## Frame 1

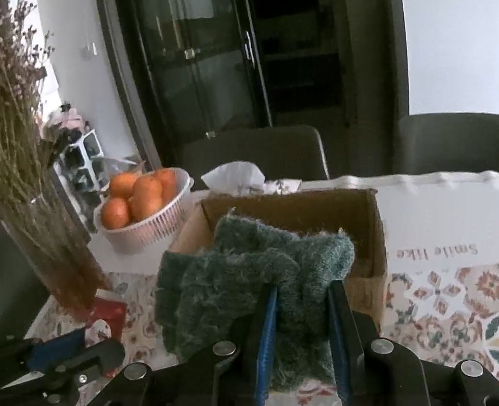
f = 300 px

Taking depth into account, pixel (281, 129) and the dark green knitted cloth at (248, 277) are 0.61 meters apart.
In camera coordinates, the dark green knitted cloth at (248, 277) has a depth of 0.13 meters.
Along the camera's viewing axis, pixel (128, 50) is 1.51 meters out.
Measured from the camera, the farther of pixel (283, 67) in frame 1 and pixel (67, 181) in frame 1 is pixel (67, 181) in frame 1.
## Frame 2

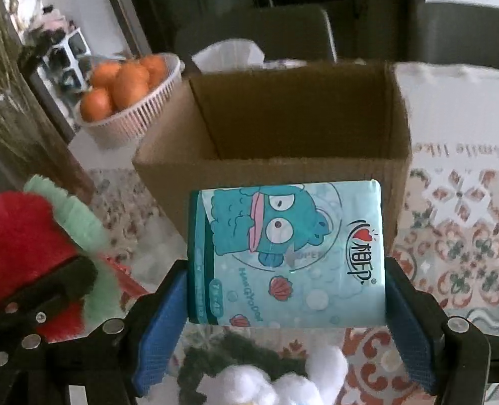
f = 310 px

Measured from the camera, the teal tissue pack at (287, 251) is 0.10 meters away.
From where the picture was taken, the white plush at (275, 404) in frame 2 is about 0.19 meters away.
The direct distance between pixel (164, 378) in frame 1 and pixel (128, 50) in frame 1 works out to 1.87 meters.
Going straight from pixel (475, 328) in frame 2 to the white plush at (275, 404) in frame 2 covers 0.17 meters.
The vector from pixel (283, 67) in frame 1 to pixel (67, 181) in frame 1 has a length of 1.60 meters.
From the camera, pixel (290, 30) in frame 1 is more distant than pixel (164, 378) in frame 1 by 1.29 meters.
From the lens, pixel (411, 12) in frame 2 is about 1.12 meters away.
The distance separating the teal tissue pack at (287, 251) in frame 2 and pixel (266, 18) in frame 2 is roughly 0.62 meters.
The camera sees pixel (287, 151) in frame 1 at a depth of 0.70 meters.
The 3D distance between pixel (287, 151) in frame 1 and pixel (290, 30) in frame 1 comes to 1.04 meters.
